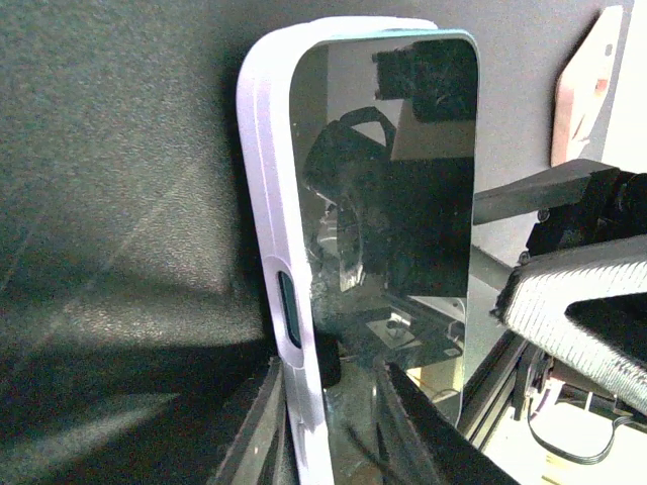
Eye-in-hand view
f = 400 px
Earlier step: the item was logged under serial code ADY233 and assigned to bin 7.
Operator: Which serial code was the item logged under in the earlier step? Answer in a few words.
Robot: Serial code ADY233
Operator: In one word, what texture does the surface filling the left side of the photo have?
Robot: Grainy
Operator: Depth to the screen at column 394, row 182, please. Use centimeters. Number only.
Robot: 9
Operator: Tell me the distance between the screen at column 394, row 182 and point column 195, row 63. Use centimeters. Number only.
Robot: 5
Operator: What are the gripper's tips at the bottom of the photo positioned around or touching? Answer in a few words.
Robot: A pale-edged slab with a glossy face
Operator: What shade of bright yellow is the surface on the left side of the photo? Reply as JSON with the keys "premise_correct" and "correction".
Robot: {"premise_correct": false, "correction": "The surface on the left is dark, not bright yellow."}
